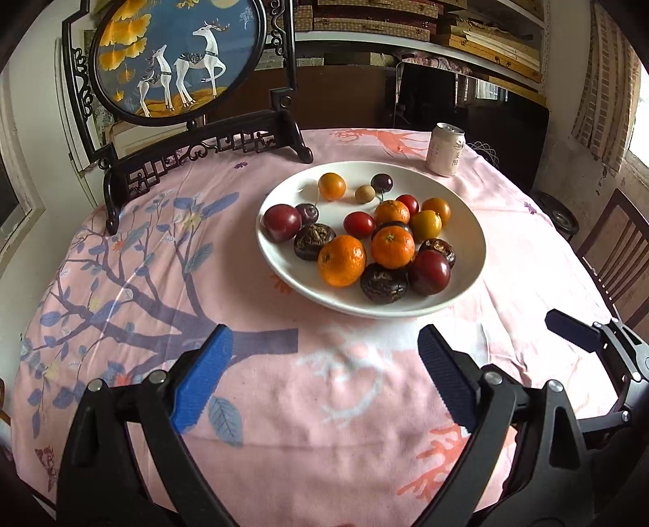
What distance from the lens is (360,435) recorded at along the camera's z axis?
145 millimetres

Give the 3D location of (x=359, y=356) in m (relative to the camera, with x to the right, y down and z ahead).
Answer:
(0.028, 0.080, 0.189)

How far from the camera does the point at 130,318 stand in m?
0.20

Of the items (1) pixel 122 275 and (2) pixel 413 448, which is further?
(1) pixel 122 275

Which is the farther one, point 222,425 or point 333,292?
point 333,292

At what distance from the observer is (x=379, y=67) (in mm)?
853

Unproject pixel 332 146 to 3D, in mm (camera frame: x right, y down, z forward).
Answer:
(17, -229, 481)

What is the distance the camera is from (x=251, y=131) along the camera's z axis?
407 mm

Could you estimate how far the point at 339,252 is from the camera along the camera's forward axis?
20.4cm

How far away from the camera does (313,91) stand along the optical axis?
0.92 metres

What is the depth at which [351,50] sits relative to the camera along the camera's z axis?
913 mm

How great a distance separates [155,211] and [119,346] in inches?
9.27

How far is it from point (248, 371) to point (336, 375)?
0.230 feet

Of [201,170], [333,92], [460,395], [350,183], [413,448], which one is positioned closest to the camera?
[460,395]

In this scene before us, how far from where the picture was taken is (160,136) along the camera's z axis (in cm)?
91.0

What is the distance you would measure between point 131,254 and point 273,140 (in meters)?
0.33

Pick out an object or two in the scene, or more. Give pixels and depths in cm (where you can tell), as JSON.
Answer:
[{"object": "white plate", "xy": [466, 227], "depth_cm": 26.7}, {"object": "wooden chair", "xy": [620, 251]}, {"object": "drink can", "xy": [445, 149], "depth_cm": 36.8}]

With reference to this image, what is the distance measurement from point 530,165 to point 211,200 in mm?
1574
